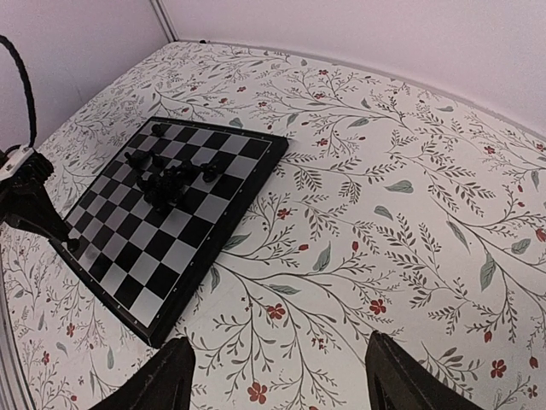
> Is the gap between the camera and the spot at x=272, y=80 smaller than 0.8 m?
Yes.
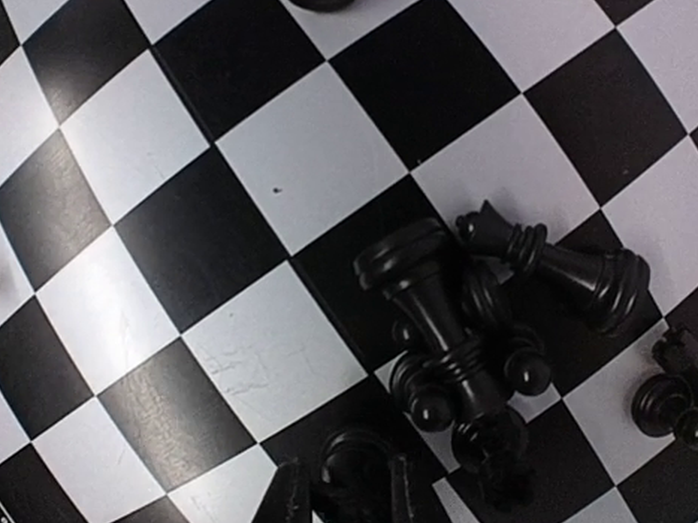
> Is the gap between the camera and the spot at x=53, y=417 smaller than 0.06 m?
No.
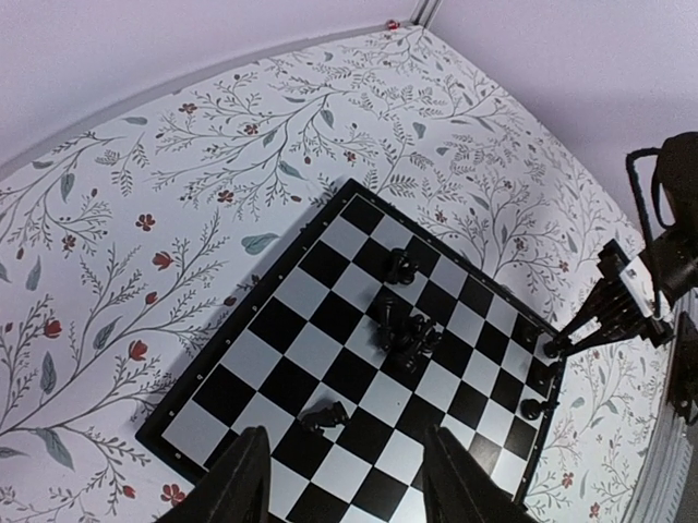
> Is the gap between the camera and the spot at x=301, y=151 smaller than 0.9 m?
Yes.
